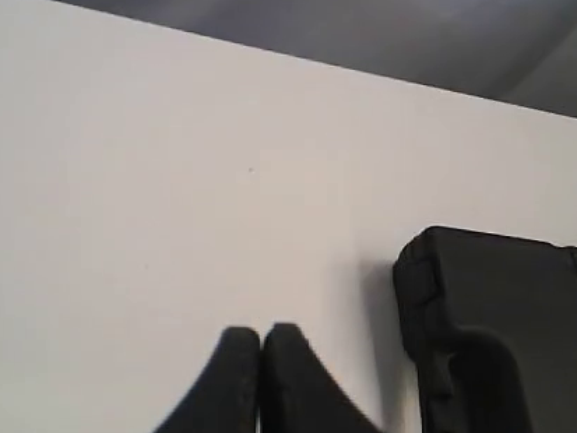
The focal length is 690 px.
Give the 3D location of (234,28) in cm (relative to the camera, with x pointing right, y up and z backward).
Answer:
(-6.4, 21.8, -80.0)

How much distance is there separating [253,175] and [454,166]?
0.181m

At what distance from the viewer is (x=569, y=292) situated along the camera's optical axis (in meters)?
0.477

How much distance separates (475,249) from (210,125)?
0.727 feet

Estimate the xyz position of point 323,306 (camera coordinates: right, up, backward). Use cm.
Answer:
(2.4, -6.3, -48.0)

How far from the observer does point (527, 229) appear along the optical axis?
577mm

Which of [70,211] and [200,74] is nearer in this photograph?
[70,211]

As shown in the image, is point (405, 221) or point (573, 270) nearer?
point (573, 270)

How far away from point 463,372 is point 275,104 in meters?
0.263

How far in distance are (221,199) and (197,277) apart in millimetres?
69

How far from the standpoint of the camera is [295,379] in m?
0.096

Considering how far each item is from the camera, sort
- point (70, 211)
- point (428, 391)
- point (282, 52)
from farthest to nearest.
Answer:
point (282, 52), point (70, 211), point (428, 391)

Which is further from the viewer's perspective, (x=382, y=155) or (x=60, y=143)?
(x=382, y=155)

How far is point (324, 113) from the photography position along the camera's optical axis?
0.584 metres

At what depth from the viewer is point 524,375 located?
42.8 cm

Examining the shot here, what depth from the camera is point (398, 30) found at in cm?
82.7

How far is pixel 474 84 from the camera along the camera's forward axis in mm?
897

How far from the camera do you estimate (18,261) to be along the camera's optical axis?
1.417 ft

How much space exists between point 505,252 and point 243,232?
0.181m

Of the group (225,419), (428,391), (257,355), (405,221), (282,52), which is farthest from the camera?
(282,52)

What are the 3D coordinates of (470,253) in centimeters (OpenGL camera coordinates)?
(12.1, -2.5, -46.8)

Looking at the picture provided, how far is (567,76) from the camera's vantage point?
2.843ft

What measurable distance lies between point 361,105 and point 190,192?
7.34 inches
